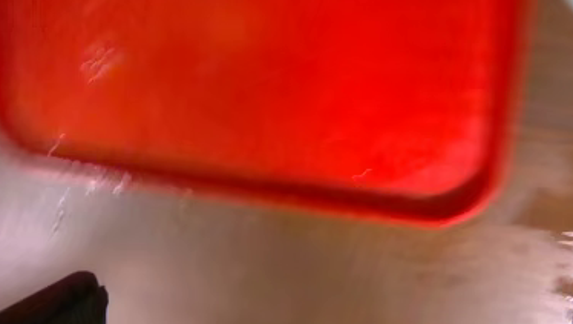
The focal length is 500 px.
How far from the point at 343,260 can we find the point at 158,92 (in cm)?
19.4

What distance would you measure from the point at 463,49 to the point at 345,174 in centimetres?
12.1

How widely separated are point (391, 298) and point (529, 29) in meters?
0.215

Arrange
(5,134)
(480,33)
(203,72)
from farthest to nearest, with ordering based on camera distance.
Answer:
(5,134) > (203,72) > (480,33)

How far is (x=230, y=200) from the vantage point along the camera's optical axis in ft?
1.320

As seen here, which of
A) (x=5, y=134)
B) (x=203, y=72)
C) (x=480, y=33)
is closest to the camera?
(x=480, y=33)

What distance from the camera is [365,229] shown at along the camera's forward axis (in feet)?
1.215

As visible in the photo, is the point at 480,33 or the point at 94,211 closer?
the point at 480,33

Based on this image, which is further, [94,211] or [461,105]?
[94,211]

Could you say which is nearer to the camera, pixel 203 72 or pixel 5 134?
pixel 203 72

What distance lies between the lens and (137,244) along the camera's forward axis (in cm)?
44.2

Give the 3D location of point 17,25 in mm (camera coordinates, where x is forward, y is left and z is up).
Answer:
(429, 223, 115)

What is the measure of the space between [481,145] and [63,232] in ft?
1.186

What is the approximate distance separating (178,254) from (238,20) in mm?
198

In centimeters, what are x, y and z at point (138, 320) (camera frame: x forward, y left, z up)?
(45.9, 12.6, -13.6)

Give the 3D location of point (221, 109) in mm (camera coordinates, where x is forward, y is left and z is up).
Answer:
(386, 49, 41)

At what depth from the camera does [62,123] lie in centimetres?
43.8

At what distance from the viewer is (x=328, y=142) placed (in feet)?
1.191

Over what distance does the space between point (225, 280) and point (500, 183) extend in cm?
22.9

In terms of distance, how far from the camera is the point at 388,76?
337 millimetres

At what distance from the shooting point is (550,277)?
333mm

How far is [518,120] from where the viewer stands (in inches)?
12.43

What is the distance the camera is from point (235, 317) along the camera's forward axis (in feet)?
1.396
